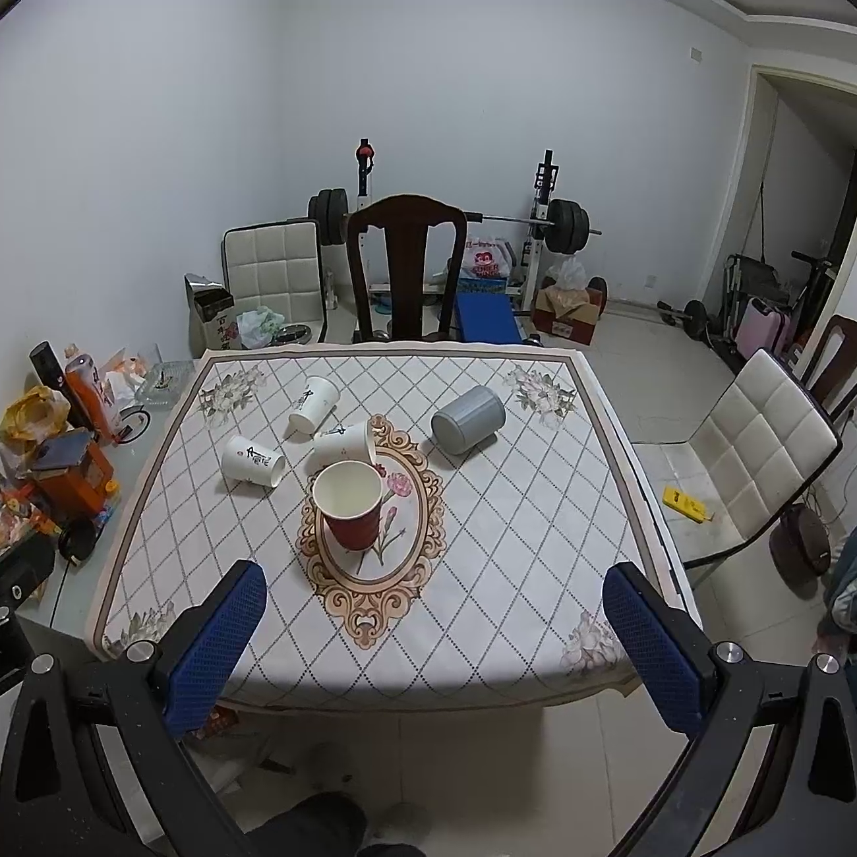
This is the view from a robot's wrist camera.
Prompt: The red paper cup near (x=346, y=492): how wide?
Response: 8.0 centimetres

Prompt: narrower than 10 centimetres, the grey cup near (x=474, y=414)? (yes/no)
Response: yes

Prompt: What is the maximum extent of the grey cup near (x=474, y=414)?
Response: 12.5 centimetres

